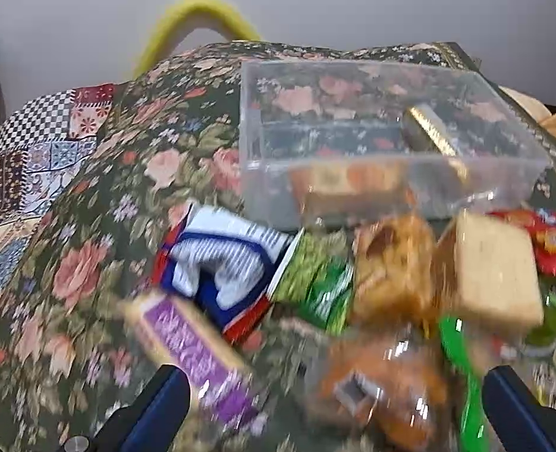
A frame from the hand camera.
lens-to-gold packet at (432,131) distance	31.7 centimetres
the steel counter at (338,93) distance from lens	not found
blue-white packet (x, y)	(224,261)
